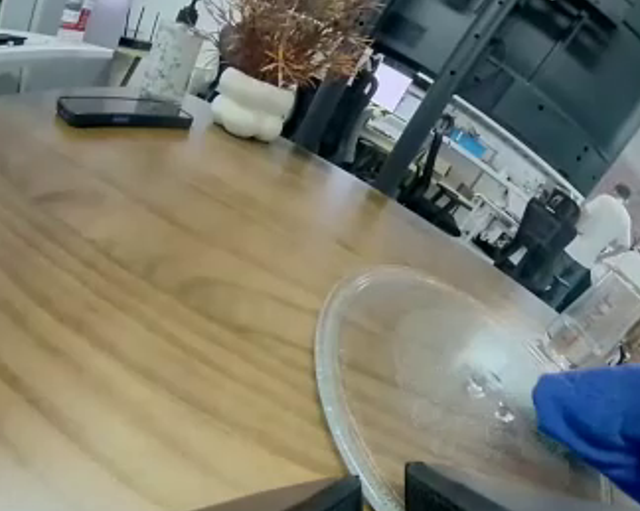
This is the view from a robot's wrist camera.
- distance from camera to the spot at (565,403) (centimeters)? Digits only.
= 13.8
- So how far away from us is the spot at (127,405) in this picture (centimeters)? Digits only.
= 9.2
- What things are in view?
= A wooden table with a round clear plate, a blue cloth, a black phone, a white vase of dried plants and a clear container, with chairs and a person in the background.
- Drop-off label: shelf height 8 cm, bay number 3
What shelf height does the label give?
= The label gives a shelf height of 8 cm.
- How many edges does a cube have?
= Twelve edges.
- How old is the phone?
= Can't tell from a photo.
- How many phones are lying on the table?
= There is one phone on the table.
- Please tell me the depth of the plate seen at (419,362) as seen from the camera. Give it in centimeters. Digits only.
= 16.7
